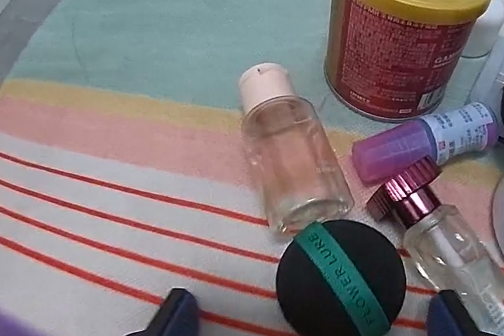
Camera distance of the magenta cap near (x=414, y=192)? -> 12.2 cm.
Measure the straight-line distance from the pink-capped bottle near (x=292, y=152) to the purple tube near (x=427, y=144). -> 4.7 cm.
What's the spatial distance between the yellow lid near (x=407, y=11) and the magenta cap near (x=414, y=192)? -> 5.6 cm.
What's the actual width across the purple tube near (x=427, y=144)? -> 1.6 cm.
Who's closer to the camera, the striped cloth near (x=161, y=61) or the purple tube near (x=427, y=144)? -> The purple tube.
